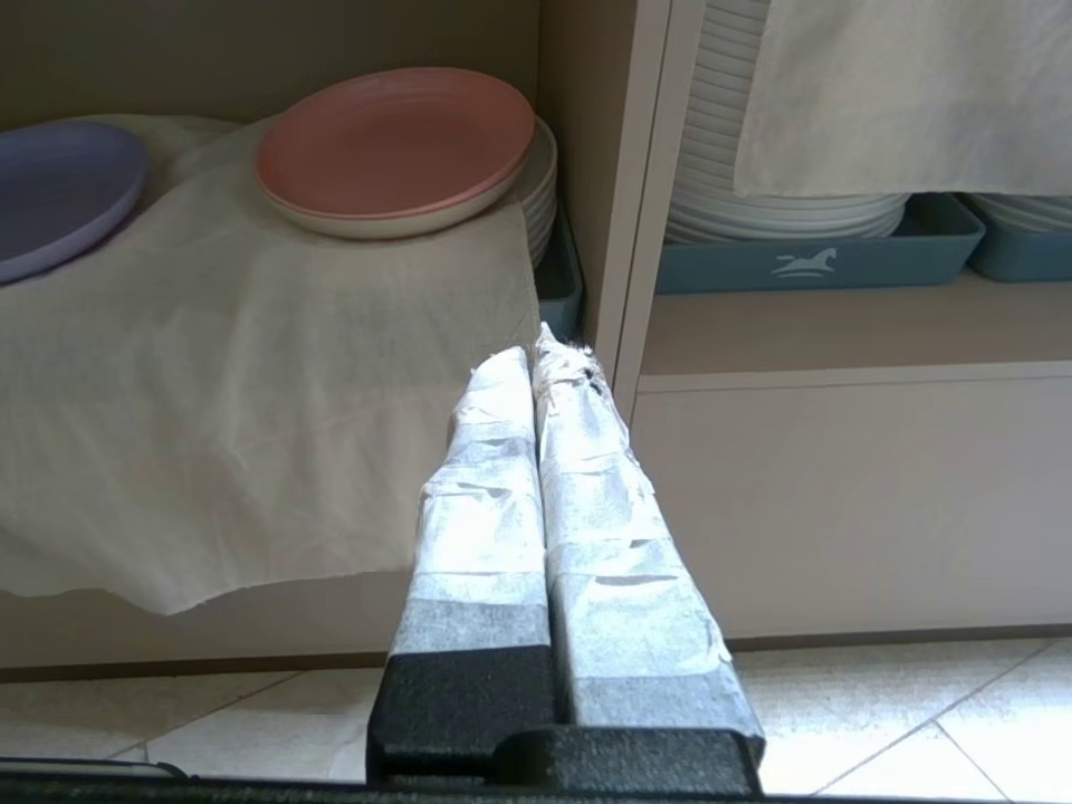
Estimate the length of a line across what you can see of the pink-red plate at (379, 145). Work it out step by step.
Physical span ≈ 19.0 cm
Endpoints: (256, 161), (533, 127)
Apparent span = √((533 - 256)² + (161 - 127)²) = 279 px
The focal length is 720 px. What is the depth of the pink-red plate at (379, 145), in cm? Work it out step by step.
Depth = focal length × physical span / apparent span = 720 × 19.0 / 279 = 49.0 cm
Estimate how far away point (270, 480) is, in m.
0.49
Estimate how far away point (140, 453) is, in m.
0.48
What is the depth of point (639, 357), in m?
0.45
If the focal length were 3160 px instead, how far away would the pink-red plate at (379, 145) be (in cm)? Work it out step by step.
Depth = focal length × physical span / apparent span = 3160 × 19.0 / 279 = 215.2 cm
